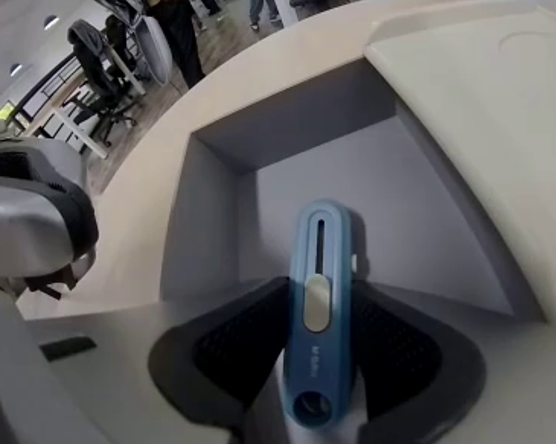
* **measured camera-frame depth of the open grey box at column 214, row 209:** 145 mm
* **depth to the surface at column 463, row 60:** 63 mm
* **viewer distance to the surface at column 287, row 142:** 148 mm
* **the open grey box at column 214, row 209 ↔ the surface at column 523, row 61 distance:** 185 mm
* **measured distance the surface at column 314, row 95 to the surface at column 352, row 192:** 62 mm
